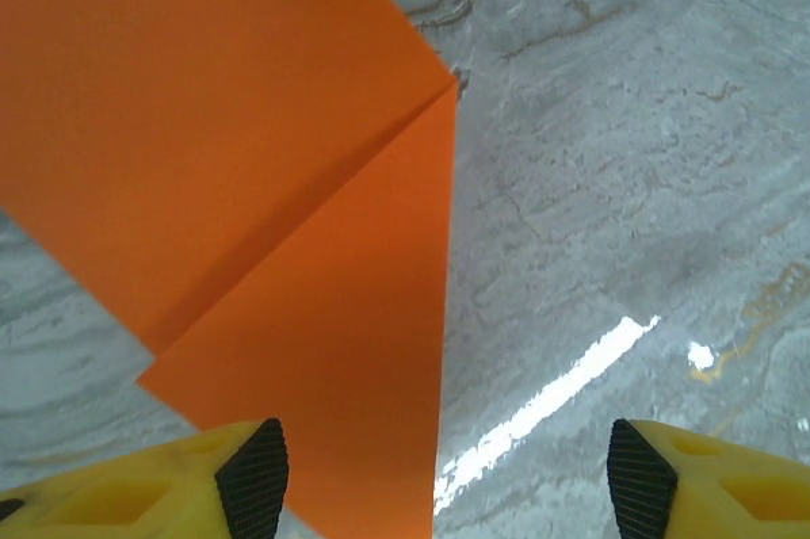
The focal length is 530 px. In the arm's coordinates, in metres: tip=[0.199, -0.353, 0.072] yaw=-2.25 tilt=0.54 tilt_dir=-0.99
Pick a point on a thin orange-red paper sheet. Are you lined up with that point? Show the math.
Thin orange-red paper sheet: pixel (226, 140)
Where the gripper would land: (410, 388)
Offset right in the image: about -0.041 m
Offset up in the image: about 0.058 m
Image right, in the arm's axes = (cos(yaw), sin(yaw)) = (cos(-2.25), sin(-2.25)) = (-0.628, -0.778)
Image up, in the arm's axes = (-sin(yaw), cos(yaw)) = (0.778, -0.628)
Move = offset right * image right + offset up * image up = -0.041 * (-0.628, -0.778) + 0.058 * (0.778, -0.628) = (0.071, -0.005) m
New position = tip + move = (0.199, -0.353) + (0.071, -0.005) = (0.270, -0.358) m
Length of the move = sqrt(0.071^2 + (-0.005)^2) = 0.071 m
Lined up (within 0.02 m)? 0.071 >= 0.02, so no
